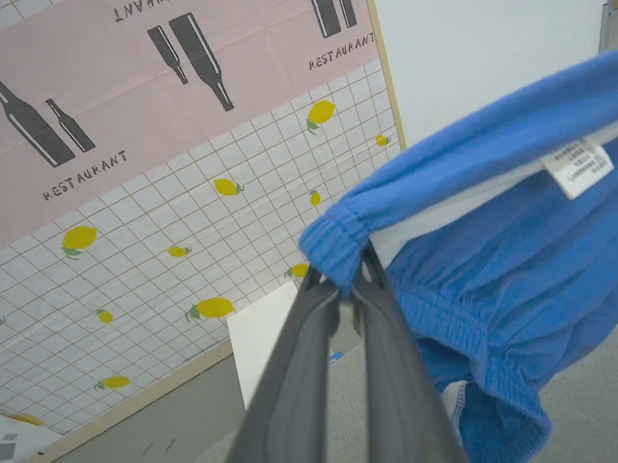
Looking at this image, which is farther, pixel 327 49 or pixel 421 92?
pixel 421 92

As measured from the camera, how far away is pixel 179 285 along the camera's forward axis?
822 millimetres

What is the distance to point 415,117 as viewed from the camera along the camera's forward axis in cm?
104.8

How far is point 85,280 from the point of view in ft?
2.380

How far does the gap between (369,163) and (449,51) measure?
519 mm

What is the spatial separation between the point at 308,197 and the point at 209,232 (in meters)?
0.263

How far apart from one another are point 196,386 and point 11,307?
51.7 centimetres

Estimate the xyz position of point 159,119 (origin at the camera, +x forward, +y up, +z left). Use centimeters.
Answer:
(62.2, 22.1, 29.2)

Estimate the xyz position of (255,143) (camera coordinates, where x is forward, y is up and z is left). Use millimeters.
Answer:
(714, 203, 120)

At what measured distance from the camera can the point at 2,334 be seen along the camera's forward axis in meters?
0.714

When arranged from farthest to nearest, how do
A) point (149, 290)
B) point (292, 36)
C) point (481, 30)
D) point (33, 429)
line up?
point (481, 30)
point (33, 429)
point (149, 290)
point (292, 36)

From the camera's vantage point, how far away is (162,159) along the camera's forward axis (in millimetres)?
660

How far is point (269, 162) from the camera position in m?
0.747

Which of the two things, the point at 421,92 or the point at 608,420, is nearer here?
the point at 608,420

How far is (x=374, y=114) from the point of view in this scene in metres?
0.784

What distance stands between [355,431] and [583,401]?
0.263 meters

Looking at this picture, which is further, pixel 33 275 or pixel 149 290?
pixel 149 290

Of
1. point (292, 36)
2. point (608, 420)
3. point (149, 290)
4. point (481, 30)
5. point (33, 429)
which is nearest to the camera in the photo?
point (608, 420)

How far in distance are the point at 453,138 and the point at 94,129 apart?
2.222ft

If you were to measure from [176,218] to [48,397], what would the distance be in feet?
1.980

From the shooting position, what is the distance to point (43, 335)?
751 mm

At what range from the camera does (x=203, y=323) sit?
2.994 feet

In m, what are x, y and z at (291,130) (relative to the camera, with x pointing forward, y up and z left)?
(0.729, 0.237, 0.040)
